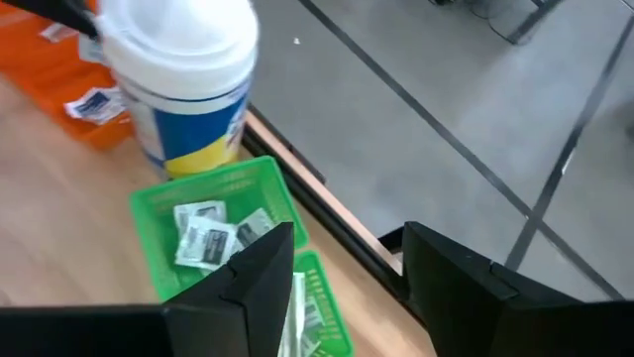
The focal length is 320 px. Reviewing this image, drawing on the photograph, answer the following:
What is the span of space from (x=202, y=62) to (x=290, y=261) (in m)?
0.170

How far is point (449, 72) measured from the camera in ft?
6.989

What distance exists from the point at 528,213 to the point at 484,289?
211.8cm

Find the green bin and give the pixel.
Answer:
(233, 193)

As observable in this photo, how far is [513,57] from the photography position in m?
2.501

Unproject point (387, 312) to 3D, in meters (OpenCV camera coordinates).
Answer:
(0.082, 0.168, 0.396)

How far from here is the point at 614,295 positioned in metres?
1.777

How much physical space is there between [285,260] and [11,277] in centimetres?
35.6

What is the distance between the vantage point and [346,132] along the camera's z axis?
64.11 inches

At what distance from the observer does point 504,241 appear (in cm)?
168.1

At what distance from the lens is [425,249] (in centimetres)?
8.7

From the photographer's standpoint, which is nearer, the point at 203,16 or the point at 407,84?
the point at 203,16

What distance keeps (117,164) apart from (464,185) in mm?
1714

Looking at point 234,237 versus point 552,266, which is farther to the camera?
point 552,266

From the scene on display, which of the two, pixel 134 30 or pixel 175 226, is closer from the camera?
pixel 134 30

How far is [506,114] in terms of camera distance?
7.068ft

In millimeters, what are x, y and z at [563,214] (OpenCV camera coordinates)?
(1465, 226, 1920)

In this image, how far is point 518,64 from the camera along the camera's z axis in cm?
247.5
